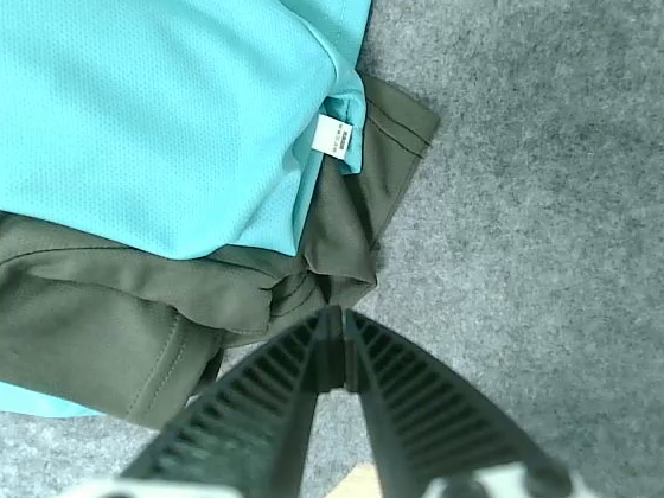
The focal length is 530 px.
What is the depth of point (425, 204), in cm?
21.9
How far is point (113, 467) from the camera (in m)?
0.248
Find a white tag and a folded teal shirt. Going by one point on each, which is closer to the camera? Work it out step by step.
White tag: pixel (338, 139), depth ≈ 19.4 cm
Folded teal shirt: pixel (152, 101), depth ≈ 16.9 cm
Comparison: 16.9 < 19.4
Closer to the camera: folded teal shirt
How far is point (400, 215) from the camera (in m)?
0.220
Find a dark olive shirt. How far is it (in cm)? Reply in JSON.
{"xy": [104, 314], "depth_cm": 18.5}
